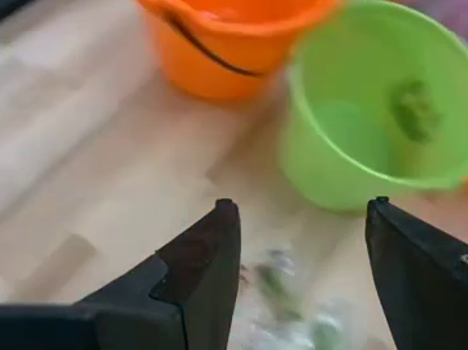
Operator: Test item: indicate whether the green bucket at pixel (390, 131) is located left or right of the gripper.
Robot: Right
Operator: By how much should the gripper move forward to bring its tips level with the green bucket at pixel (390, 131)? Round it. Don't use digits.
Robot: Twenty-seven centimetres
